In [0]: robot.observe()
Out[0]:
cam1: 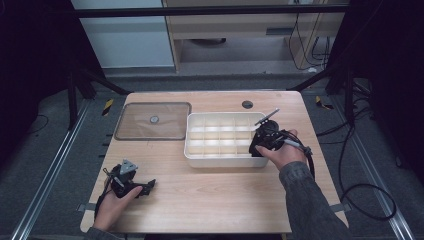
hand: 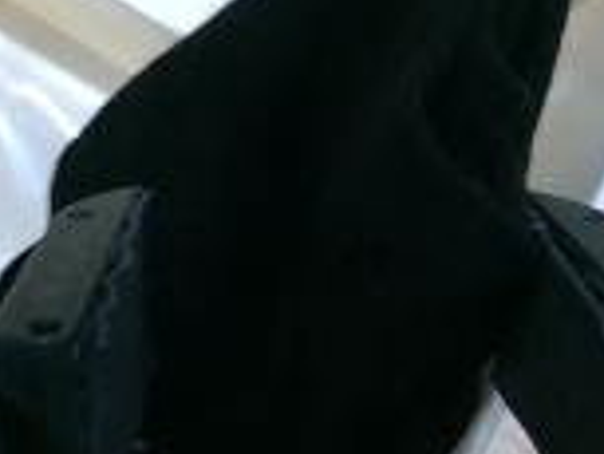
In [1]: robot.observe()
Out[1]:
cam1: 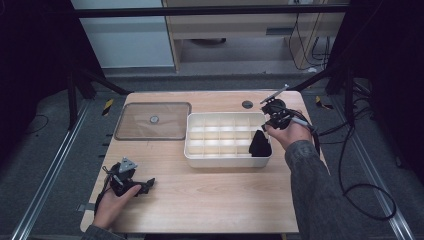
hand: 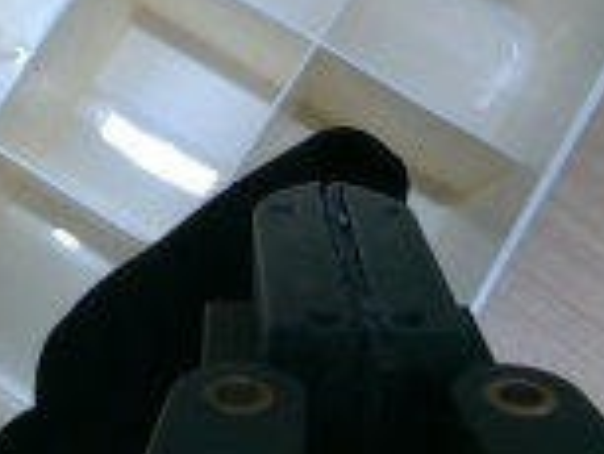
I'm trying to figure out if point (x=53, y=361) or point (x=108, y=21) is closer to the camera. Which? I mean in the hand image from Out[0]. Point (x=53, y=361)
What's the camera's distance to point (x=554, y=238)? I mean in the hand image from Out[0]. ~9.0 centimeters
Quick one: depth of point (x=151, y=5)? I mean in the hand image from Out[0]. ~19.6 centimeters
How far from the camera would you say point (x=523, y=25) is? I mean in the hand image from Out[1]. ~26.3 centimeters
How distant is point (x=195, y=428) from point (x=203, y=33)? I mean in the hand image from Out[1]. ~19.6 centimeters
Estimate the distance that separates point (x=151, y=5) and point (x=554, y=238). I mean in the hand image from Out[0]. ~13.3 centimeters
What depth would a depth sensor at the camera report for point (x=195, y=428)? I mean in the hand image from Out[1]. ~6.7 centimeters
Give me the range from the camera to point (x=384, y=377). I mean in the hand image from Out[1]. ~7.9 centimeters
